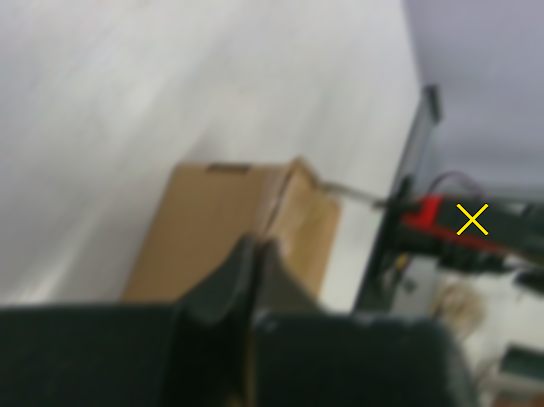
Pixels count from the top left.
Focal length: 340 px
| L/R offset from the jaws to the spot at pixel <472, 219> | right: 9.2 centimetres |
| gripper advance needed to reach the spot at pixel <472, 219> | 0.7 centimetres |
